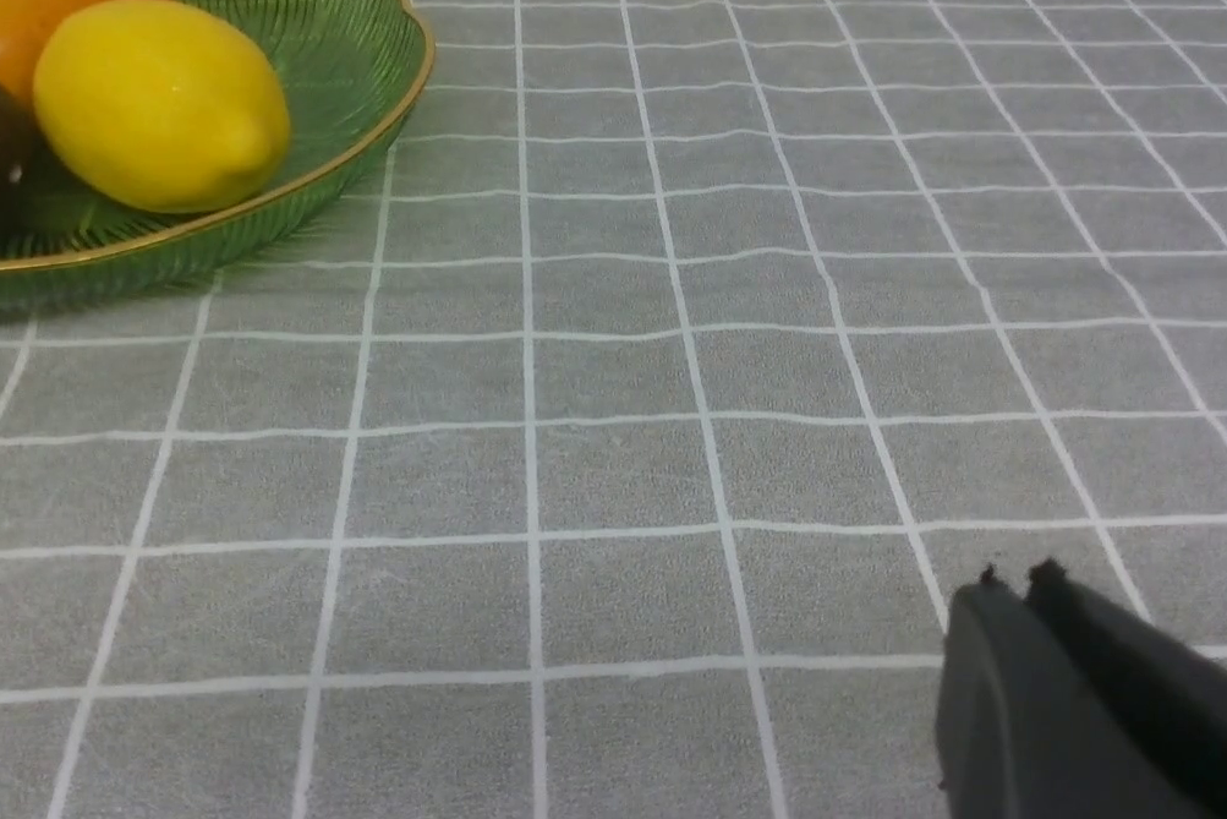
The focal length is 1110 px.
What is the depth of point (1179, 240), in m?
0.372
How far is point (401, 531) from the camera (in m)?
0.277
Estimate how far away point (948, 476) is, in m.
0.294
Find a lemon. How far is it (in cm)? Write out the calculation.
Position in the image: (162, 113)
Endpoints: (45, 48), (278, 164)
Size in the image = √((278 - 45)² + (164 - 48)²) = 260 px
Real size ≈ 7.6 cm
Distance = focal length × real size / size in the image = 1110 × 7.6 / 260 = 32.4 cm
